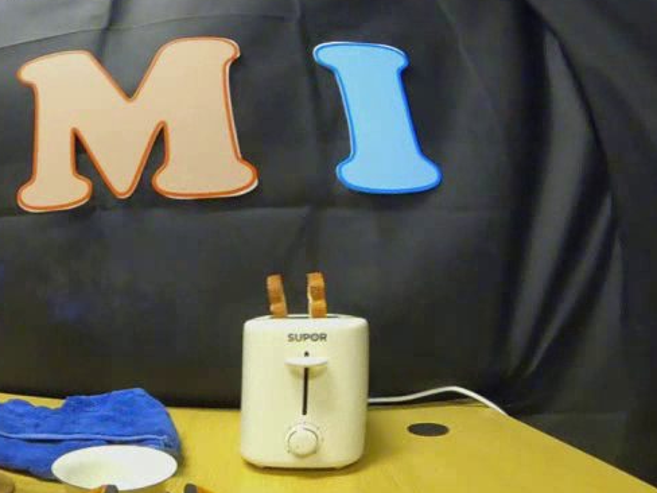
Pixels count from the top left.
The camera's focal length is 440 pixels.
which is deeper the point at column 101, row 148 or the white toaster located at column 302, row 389 The point at column 101, row 148.
